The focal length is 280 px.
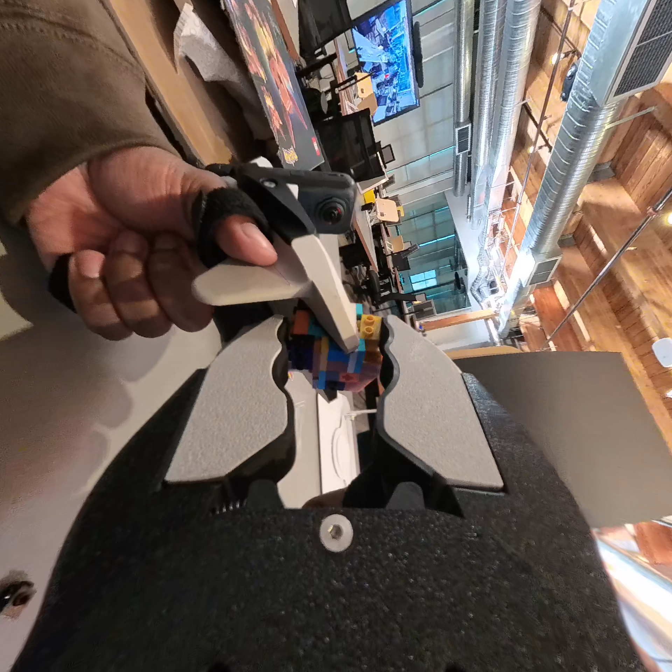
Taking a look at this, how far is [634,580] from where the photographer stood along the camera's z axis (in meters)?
3.346

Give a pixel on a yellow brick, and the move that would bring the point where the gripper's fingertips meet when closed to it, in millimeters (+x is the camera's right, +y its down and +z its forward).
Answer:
(371,323), offset (17, 3, -12)

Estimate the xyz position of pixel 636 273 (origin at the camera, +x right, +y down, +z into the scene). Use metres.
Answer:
(3.042, -0.633, 2.854)

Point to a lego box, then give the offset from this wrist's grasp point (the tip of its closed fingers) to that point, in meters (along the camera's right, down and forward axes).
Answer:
[276,83], offset (-0.082, -0.344, 0.249)

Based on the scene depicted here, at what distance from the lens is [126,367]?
0.196 metres

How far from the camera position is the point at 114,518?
2.14 inches

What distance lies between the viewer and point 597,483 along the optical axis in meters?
0.459

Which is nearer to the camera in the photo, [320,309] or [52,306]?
[320,309]

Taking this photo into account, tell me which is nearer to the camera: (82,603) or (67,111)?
(82,603)

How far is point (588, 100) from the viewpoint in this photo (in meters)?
2.211

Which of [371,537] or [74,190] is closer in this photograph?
[371,537]

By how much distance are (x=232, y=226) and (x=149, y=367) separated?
152 millimetres

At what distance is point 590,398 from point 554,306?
5335 mm

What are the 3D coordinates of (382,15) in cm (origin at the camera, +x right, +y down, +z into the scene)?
(63.0, -438.8, 386.1)

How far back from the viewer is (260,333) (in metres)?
0.111

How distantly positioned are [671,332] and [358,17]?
5.331 meters

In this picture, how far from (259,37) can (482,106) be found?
5.891 metres

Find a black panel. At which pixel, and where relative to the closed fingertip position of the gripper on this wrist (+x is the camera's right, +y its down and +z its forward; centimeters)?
(563, 418), offset (40.6, 15.5, 35.8)

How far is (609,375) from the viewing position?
54.8 centimetres

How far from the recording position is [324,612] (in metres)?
0.041
